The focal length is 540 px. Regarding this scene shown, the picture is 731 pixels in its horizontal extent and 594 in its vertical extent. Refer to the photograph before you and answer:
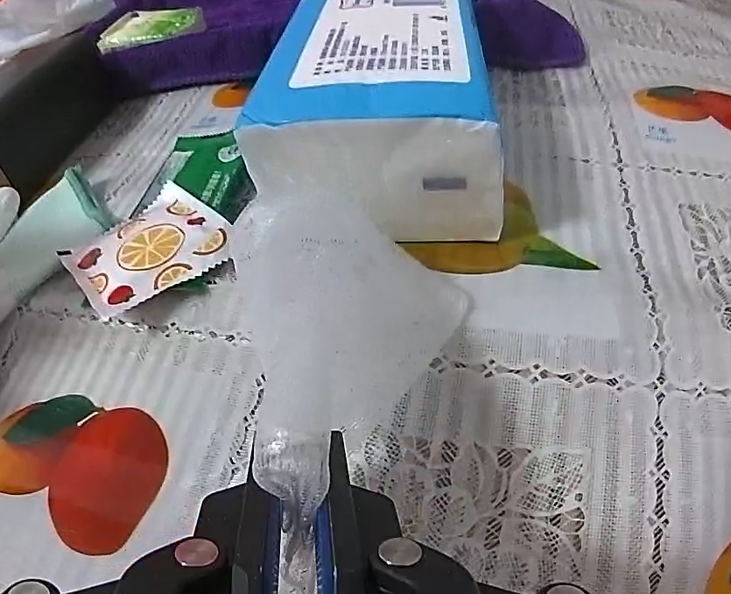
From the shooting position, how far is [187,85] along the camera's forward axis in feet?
1.075

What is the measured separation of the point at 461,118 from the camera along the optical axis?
161 millimetres

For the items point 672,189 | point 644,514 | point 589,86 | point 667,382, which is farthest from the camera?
point 589,86

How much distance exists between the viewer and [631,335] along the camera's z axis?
163 millimetres

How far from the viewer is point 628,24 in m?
0.330

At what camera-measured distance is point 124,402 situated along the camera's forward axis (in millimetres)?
171

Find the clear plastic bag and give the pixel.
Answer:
(340, 309)

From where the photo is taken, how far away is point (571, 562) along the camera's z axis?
12.2 cm

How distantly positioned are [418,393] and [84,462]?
11.1 cm

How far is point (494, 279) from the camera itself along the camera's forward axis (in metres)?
0.185

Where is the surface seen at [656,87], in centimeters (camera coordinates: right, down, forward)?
(17.3, -12.1, 26.6)

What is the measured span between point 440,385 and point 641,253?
0.314 feet

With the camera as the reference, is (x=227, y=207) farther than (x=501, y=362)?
Yes

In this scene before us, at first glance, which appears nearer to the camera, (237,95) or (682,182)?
(682,182)

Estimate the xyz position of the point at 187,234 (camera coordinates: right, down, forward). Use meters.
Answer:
(-0.070, -0.025, 0.206)

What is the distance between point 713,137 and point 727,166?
24mm

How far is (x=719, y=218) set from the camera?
0.193 metres

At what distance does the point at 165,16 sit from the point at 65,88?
13.6cm
